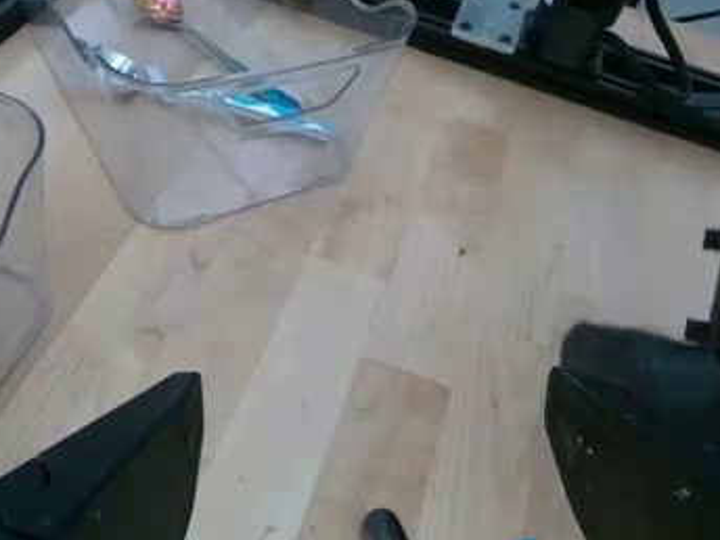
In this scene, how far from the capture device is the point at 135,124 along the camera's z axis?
0.333m

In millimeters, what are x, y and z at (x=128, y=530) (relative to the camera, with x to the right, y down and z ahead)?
(-26, 29, 73)

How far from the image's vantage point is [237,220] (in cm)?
38.5

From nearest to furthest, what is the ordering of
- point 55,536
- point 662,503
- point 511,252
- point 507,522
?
point 55,536 → point 662,503 → point 507,522 → point 511,252

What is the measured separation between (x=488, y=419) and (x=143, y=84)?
0.750 feet

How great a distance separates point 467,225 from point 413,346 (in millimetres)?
100

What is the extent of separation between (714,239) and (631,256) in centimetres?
12.7

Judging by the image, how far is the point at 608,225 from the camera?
44.3cm

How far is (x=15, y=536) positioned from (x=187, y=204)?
32.7cm

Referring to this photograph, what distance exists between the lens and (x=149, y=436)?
79mm

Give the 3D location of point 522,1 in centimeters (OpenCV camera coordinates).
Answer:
(12.9, -21.6, 55.6)

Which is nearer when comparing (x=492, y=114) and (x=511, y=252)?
(x=511, y=252)

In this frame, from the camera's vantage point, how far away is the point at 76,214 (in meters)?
0.363

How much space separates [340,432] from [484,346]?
96mm

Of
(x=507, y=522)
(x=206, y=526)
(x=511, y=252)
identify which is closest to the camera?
(x=206, y=526)

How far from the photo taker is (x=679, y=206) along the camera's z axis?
1.538 ft

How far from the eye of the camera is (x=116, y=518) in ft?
0.229

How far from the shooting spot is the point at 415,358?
351 mm

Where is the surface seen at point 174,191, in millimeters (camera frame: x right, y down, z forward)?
(-101, -42, 360)

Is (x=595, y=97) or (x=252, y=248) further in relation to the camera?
(x=595, y=97)

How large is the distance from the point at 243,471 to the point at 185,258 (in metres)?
0.123

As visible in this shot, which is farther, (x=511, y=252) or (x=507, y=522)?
(x=511, y=252)

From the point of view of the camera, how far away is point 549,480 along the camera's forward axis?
1.063 feet
